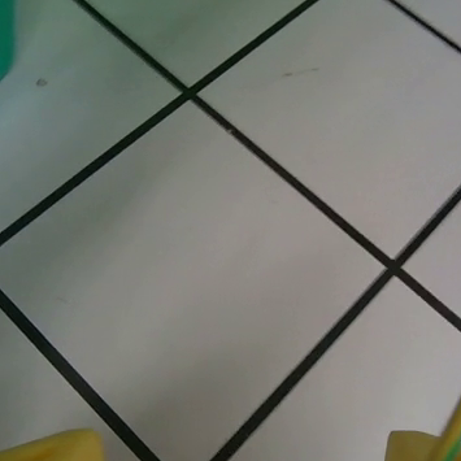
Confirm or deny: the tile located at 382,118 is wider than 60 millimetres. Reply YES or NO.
YES
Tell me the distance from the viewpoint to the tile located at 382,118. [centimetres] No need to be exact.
20
